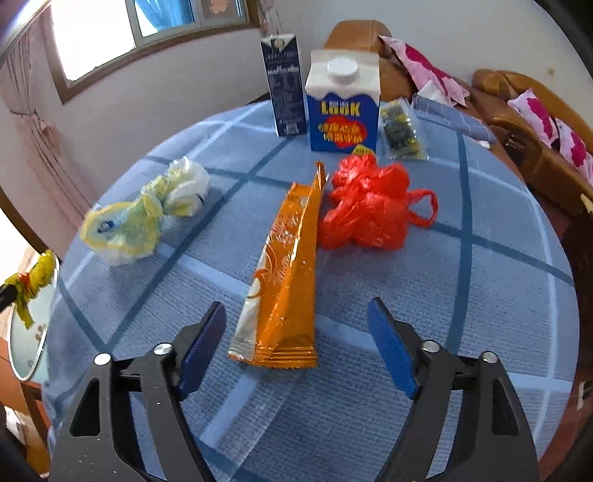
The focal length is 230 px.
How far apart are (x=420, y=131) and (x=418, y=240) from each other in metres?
0.15

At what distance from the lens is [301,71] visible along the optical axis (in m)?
0.20

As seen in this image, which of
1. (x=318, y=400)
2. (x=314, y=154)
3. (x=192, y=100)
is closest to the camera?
(x=318, y=400)

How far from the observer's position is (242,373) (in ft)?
0.37

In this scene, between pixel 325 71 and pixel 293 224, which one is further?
pixel 325 71

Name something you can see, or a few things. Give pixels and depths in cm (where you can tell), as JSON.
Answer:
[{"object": "orange snack wrapper", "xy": [289, 260], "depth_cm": 13.0}, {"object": "tall dark blue carton", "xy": [283, 85], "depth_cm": 21.4}, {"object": "small clear packet", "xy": [401, 129]}, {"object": "blue checked tablecloth", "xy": [445, 297], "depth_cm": 12.5}, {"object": "crumpled red plastic bag", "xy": [366, 208], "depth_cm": 12.8}]

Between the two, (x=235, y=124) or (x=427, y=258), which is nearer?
(x=427, y=258)

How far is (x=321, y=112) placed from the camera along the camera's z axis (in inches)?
7.94

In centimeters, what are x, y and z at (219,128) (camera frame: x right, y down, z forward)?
(-11.0, -17.2, 29.9)

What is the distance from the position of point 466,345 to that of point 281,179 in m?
0.21

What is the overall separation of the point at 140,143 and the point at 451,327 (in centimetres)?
155.0

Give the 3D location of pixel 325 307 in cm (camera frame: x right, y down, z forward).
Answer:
(2.0, 3.9, 13.4)

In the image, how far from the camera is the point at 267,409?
100 millimetres

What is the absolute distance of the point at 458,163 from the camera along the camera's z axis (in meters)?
0.20

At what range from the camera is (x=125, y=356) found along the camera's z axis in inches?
4.68

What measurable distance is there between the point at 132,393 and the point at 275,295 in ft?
0.42

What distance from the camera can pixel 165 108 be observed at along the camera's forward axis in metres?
1.12

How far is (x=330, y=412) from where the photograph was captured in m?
0.10
